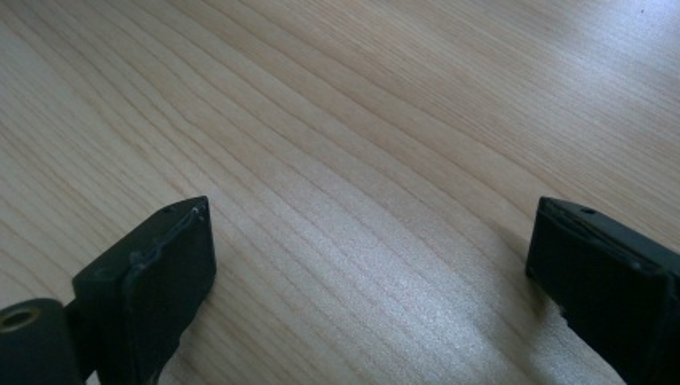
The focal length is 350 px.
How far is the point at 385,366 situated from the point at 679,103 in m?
0.141

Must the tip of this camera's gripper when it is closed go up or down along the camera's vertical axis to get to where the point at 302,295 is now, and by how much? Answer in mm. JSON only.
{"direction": "down", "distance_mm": 22}

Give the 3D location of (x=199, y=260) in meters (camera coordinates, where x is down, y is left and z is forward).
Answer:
(0.016, 0.032, 0.080)

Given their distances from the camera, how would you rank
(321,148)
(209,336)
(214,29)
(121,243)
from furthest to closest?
(214,29) → (321,148) → (209,336) → (121,243)

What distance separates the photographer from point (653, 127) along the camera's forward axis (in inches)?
4.78

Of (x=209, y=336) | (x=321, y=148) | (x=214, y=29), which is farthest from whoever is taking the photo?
(x=214, y=29)

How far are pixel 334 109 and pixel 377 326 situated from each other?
0.074 m

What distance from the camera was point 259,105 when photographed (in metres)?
0.127

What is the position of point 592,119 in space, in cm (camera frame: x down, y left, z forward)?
(-2.6, -9.0, 12.3)

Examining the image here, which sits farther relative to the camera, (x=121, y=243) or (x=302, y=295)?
(x=302, y=295)

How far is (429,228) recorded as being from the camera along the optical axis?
0.344ft

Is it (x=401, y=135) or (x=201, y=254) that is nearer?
(x=201, y=254)

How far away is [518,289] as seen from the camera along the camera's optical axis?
9.6cm

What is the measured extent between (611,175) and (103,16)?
0.208m

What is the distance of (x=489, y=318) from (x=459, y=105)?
7.4 cm

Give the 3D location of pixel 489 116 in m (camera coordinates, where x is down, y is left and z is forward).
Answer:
(-0.027, -0.054, 0.124)

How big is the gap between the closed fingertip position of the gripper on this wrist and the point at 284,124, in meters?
0.043

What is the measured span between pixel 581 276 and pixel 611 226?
1.1 centimetres

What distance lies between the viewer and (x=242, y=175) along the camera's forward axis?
0.373ft

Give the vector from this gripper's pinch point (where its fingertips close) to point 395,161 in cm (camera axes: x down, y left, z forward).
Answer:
(-1.7, -1.0, 0.3)

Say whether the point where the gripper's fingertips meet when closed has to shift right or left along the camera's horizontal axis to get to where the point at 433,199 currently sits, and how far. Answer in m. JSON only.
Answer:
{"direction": "right", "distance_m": 0.021}

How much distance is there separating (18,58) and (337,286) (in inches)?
6.18

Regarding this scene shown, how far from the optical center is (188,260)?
7.4 cm

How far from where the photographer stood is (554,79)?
132 millimetres

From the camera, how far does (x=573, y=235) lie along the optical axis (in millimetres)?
68

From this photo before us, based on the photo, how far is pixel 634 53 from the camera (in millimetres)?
138

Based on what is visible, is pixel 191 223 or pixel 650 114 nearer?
pixel 191 223
